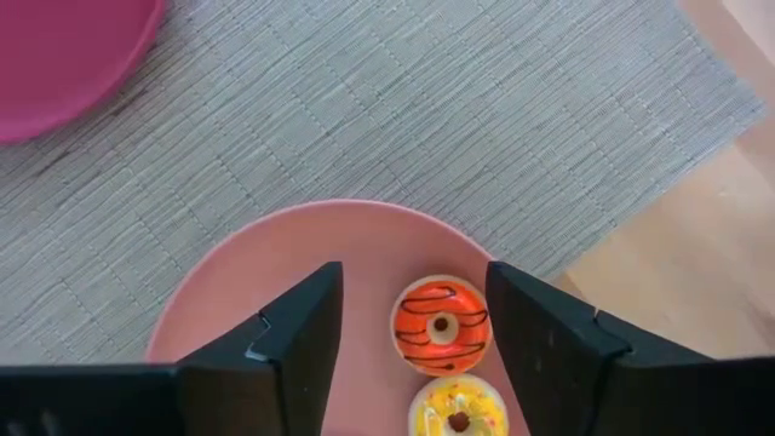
- fingertip-to-small donut at (440, 319) lateral offset: Right 0.016 m.
- the small donut at (440, 319) depth along approach from the fingertips: 0.071 m.
